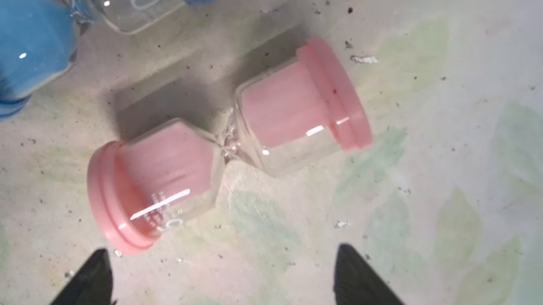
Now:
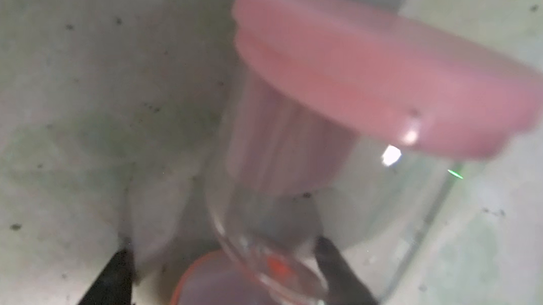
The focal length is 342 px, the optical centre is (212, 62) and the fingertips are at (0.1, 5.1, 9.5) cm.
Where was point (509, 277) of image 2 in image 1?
[417, 235]
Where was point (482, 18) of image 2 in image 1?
[389, 80]
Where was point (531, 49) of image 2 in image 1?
[415, 98]
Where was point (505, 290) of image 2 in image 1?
[415, 243]
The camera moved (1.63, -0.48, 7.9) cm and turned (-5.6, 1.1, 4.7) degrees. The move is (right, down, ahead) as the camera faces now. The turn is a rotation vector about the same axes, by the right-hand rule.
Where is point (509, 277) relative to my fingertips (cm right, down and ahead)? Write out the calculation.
In image 1: (417, 235)
Lens distortion: small
With the camera's turn undone = (417, 235) rotated by (5.6, -1.1, -4.7) degrees = (412, 177)
Disparity in y = 177 - 277 = -100 px
Pixels from centre = 177 - 62 = 115 px
Depth = (focal length × move down - pixels from centre × move ahead) / disparity = (342 × (-0.48) - 115 × 7.9) / (-100) = (-164.16 - 908.5) / (-100) = -1072.66 / (-100) = 10.7 cm
Right of the camera ≈ 9.3 cm
Down from the camera ≈ 6.3 cm
From the fingertips = (right, down, depth) - fingertips = (9.3, 6.3, 10.7) - (0.1, 5.1, 9.5) = (9.2, 1.2, 1.2) cm
Between the fingers? no
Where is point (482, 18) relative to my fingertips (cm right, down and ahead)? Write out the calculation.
In image 1: (389, 80)
Lens distortion: small
With the camera's turn undone = (389, 80) rotated by (5.6, -1.1, -4.7) degrees = (381, 32)
Disparity in x = 381 - 482 = -101 px
Pixels from centre = 381 - 212 = 169 px
Depth = (focal length × move right - pixels from centre × move ahead) / disparity = (342 × 1.63 - 169 × 7.9) / (-101) = (557.46 - 1335.1) / (-101) = -777.64 / (-101) = 7.7 cm
Right of the camera = (x - centre x) × depth / focal length = (482 - 212) × 7.7 / 342 = 6.1 cm
Down from the camera = (y - centre y) × depth / focal length = (18 - 62) × 7.7 / 342 = -1.0 cm
From the fingertips = (right, down, depth) - fingertips = (6.1, -1.0, 7.7) - (0.1, 5.1, 9.5) = (6.0, -6.1, -1.8) cm
Between the fingers? no
